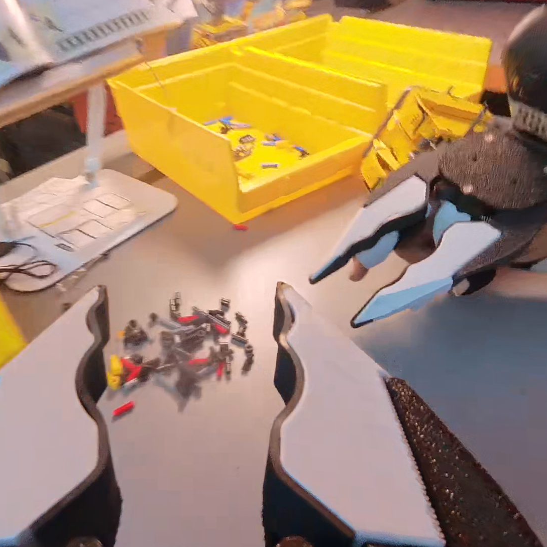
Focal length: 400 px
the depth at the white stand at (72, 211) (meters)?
About 0.457 metres

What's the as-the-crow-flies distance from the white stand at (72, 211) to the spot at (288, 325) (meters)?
About 0.426 metres

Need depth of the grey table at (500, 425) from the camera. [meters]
About 0.300 metres

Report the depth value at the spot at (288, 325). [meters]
About 0.118 metres

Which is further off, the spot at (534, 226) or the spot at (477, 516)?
The spot at (534, 226)

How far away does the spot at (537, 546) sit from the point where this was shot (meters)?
About 0.064 metres

